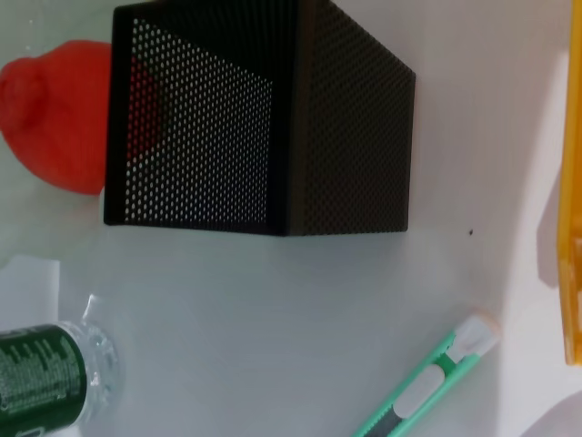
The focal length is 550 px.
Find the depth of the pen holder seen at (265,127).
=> 269 mm
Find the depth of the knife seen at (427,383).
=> 229 mm
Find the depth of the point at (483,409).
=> 230 mm
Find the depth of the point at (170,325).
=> 313 mm
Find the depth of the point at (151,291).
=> 320 mm
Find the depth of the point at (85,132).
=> 279 mm
